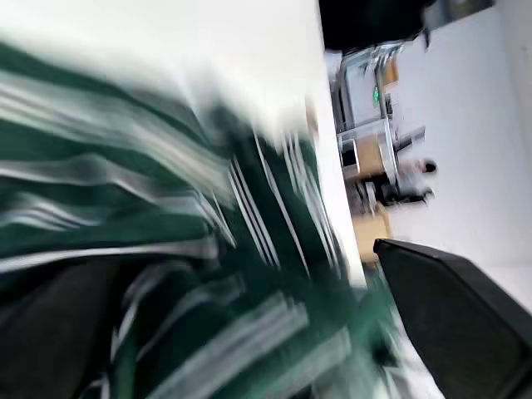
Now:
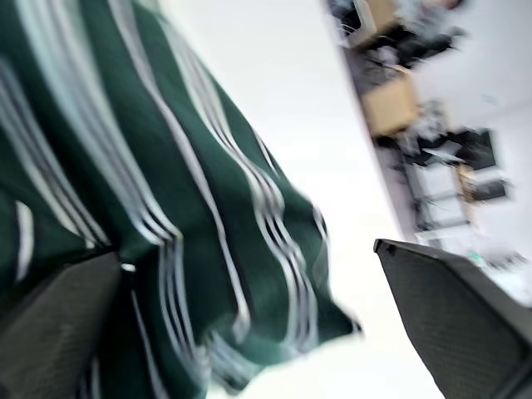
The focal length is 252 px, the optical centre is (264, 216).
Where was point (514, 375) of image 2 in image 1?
on the gripper
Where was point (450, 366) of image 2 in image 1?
on the gripper
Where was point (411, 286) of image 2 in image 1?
on the gripper
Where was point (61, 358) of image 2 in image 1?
on the gripper
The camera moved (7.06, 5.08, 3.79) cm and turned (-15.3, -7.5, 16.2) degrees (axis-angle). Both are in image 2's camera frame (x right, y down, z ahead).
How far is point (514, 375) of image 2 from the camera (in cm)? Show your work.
Match in image 1: it moves with the camera, so can't triangulate
Depth by eye ≈ 4.1 cm
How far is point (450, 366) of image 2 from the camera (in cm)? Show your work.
Match in image 1: it moves with the camera, so can't triangulate
Depth by eye ≈ 5.8 cm
